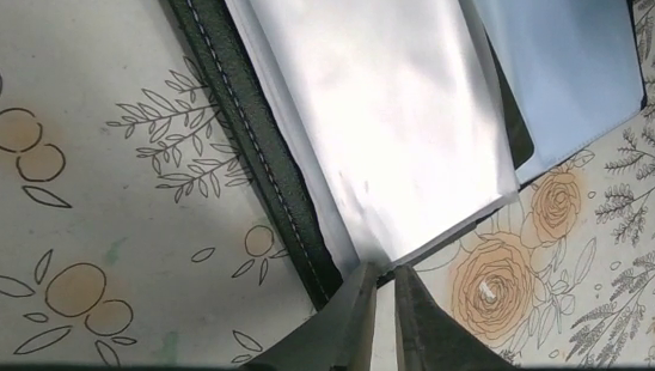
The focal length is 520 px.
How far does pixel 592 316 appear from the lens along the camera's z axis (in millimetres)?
202

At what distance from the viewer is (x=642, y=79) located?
19.3 centimetres

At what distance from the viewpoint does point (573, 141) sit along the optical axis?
0.584 feet

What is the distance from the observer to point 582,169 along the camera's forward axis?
0.19 m

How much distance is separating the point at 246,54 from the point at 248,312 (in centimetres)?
6.7

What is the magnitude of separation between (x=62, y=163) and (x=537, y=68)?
140 mm

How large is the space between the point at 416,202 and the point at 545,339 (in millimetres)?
89

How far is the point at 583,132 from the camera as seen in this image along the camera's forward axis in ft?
0.59

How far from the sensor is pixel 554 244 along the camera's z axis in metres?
0.19

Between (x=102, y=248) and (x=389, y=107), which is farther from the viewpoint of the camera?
(x=389, y=107)

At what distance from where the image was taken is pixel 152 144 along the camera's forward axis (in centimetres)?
12.7

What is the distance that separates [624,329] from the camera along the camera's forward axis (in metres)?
0.21

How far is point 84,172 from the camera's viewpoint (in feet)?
0.40

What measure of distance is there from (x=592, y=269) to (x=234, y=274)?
0.15 metres

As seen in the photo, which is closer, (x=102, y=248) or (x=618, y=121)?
(x=102, y=248)

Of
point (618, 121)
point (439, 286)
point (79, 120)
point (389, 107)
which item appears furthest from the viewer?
point (618, 121)

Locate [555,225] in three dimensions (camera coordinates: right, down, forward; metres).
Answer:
(0.087, 0.015, 0.187)

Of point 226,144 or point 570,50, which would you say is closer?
point 226,144

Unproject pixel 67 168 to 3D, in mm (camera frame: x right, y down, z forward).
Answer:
(-56, -4, 120)

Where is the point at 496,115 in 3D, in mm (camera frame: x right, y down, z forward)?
(54, -22, 160)

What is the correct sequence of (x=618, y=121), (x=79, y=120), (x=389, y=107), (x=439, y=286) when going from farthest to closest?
(x=618, y=121) → (x=439, y=286) → (x=389, y=107) → (x=79, y=120)

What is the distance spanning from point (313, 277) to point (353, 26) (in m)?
0.07

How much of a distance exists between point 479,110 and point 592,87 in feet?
0.18
